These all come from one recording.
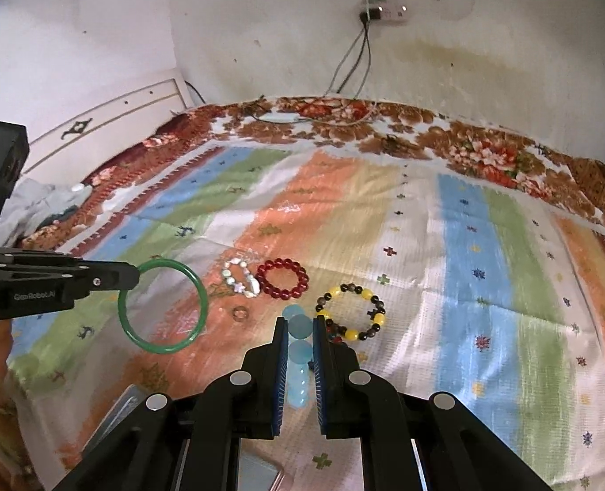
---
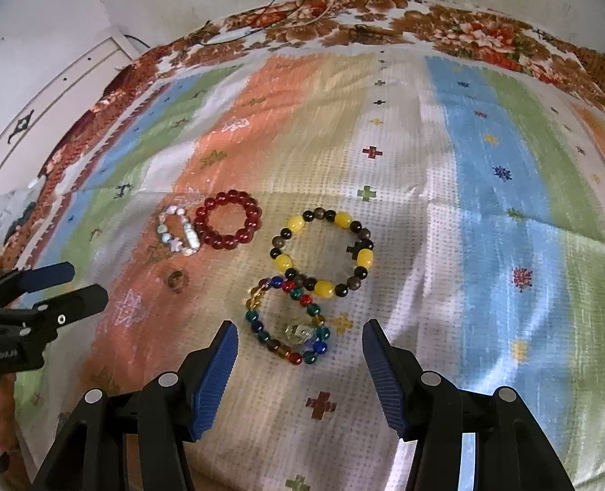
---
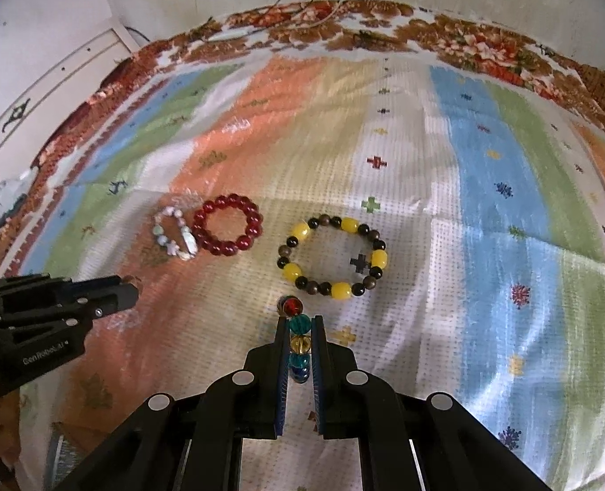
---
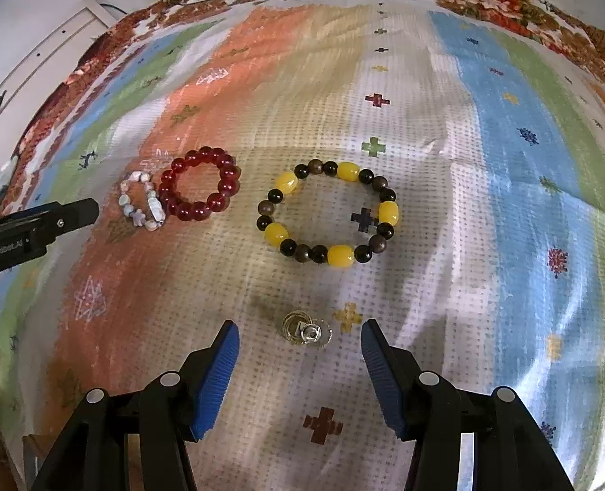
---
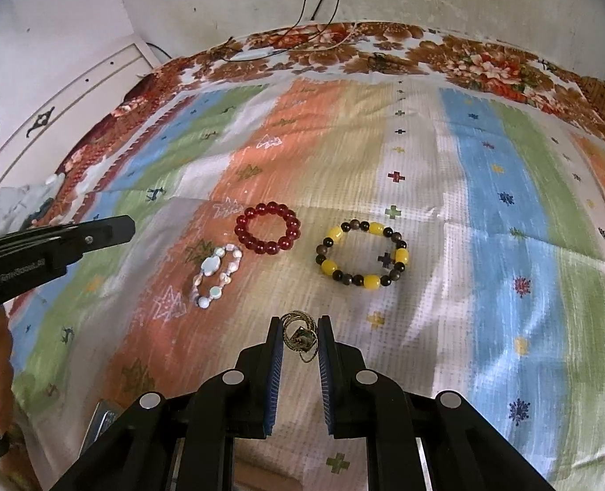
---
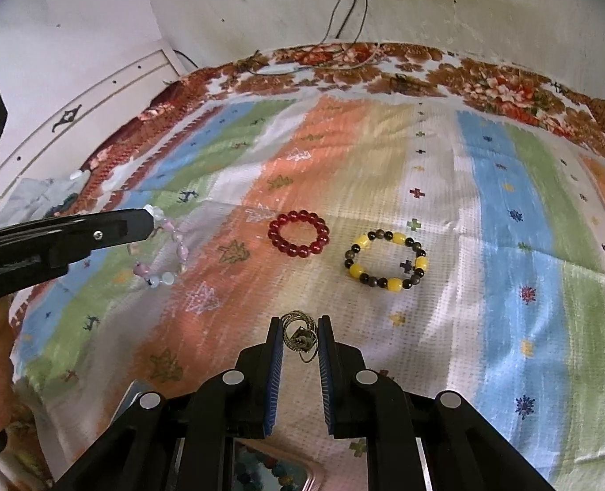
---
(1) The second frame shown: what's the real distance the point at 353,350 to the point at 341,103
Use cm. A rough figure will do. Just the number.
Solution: 31
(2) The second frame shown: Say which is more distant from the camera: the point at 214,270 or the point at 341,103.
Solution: point at 341,103
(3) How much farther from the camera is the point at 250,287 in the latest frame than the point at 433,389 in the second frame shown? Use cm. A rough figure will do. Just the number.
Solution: 21
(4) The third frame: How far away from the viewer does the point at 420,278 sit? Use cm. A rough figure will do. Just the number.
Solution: 19
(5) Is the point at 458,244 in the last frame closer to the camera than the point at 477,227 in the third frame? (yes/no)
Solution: no
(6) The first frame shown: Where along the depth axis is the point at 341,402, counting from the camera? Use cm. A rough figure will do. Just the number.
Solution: 7
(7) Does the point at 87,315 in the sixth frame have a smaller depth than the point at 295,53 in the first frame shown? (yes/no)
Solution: yes
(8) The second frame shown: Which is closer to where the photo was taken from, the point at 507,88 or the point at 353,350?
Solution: point at 353,350
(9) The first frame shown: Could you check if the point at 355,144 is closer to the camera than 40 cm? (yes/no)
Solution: no
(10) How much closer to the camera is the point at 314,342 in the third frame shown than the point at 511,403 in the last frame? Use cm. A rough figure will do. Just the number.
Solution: 5
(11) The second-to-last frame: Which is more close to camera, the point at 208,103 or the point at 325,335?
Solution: point at 325,335
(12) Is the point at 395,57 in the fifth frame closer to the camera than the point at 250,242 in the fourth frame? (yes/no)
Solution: no
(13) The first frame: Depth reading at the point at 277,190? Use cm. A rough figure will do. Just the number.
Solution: 54
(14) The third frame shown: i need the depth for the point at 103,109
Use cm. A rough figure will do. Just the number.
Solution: 55
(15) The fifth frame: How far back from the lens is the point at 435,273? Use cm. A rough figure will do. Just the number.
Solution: 22
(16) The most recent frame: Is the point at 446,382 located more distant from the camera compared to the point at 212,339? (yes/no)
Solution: no
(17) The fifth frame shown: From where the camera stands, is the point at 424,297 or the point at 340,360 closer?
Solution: point at 340,360
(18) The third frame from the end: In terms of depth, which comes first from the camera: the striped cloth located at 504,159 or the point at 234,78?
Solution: striped cloth located at 504,159
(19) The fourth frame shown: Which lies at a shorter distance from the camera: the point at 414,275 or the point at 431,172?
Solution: point at 414,275
